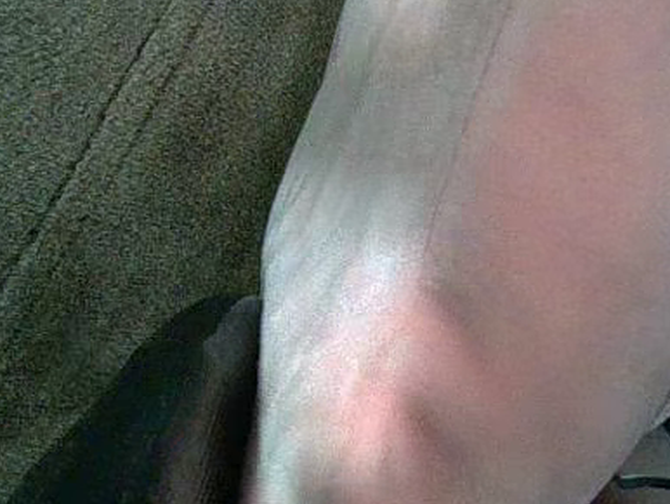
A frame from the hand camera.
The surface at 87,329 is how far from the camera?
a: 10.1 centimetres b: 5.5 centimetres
a
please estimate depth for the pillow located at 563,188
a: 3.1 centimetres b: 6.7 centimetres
b
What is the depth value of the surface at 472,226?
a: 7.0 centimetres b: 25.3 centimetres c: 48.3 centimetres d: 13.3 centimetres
a
